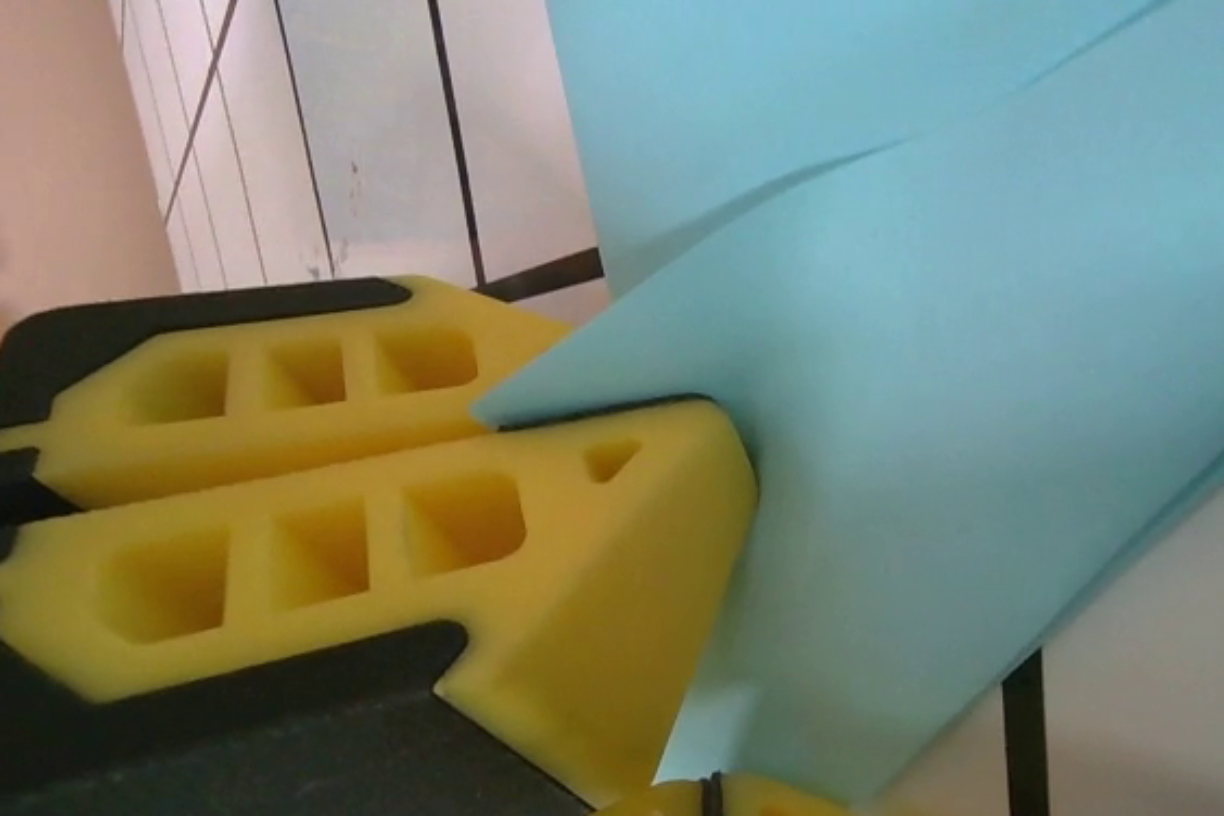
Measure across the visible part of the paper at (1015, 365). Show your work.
True size ≈ 3.7 cm
Edges: (858, 159), (1148, 539)
Size in the image = √((1148 − 858)² + (539 − 159)²) = 478 px
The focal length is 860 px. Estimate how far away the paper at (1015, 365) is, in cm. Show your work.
Distance from the camera = focal length × true size / size in the image = 860 × 3.7 / 478 = 6.7 cm
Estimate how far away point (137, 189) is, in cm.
55.0
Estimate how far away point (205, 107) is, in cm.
32.5
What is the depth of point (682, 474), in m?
0.078
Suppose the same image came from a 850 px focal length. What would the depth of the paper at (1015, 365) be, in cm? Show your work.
Distance from the camera = focal length × true size / size in the image = 850 × 3.7 / 478 = 6.6 cm
